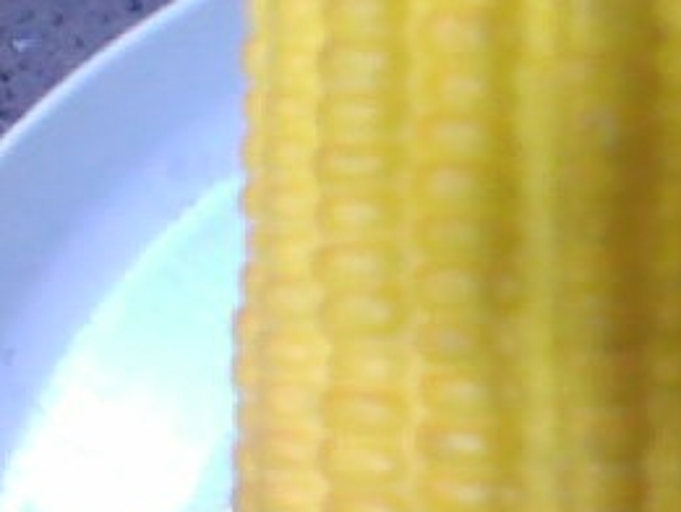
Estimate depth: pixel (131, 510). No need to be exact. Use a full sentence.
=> Relative to the camera, pixel (131, 510) sits at a depth of 0.16 meters.
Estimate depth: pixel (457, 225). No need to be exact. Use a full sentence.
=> Relative to the camera, pixel (457, 225) sits at a depth of 0.10 meters.
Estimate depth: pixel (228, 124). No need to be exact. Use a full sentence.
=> Relative to the camera, pixel (228, 124) sits at a depth of 0.15 meters.
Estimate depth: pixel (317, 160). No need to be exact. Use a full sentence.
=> Relative to the camera, pixel (317, 160) sits at a depth of 0.10 meters.
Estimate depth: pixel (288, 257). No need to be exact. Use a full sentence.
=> Relative to the camera, pixel (288, 257) sits at a depth of 0.10 meters.
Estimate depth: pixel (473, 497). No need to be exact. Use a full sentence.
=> Relative to the camera, pixel (473, 497) sits at a depth of 0.10 meters.
